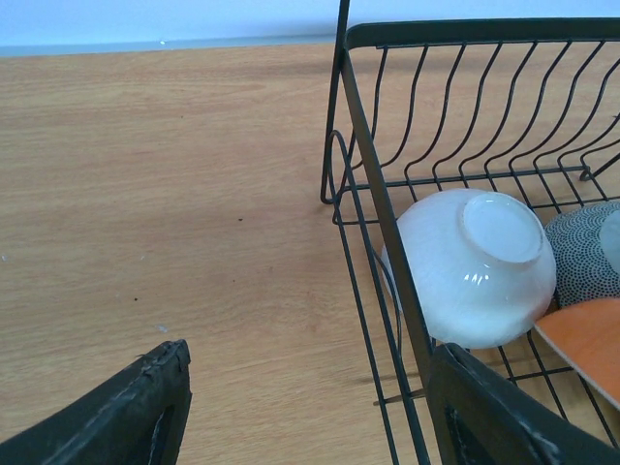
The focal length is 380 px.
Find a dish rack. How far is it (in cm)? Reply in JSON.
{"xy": [524, 139], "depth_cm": 40.4}
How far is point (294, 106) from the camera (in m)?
0.393
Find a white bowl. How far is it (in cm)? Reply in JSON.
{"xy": [479, 251], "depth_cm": 23.3}
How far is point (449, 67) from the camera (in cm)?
45.0
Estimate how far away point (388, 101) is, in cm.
41.2
